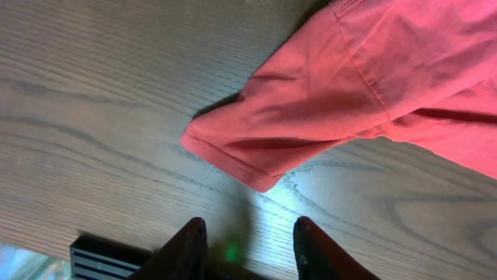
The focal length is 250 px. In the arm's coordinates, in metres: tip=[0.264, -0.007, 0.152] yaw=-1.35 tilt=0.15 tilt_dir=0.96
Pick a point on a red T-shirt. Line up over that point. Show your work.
Red T-shirt: at (384, 70)
Going straight down, the gripper lands at: (265, 124)
Gap right in the picture ≈ 0.098 m
Gap up in the picture ≈ 0.049 m
Picture right, in the arm's axes = (cos(yaw), sin(yaw)) = (cos(-1.35), sin(-1.35)) = (0.219, -0.976)
Picture up, in the arm's axes = (-sin(yaw), cos(yaw)) = (0.976, 0.219)
Move = gap right × picture right + gap up × picture up = 0.098 × (0.219, -0.976) + 0.049 × (0.976, 0.219) = (0.069, -0.085) m
Target = tip + move = (0.264, -0.007) + (0.069, -0.085) = (0.333, -0.092) m
Length of the move = √(0.069² + (-0.085)²) = 0.109 m
Lined up before the move (within 0.02 m)? 0.109 ≥ 0.02, so no
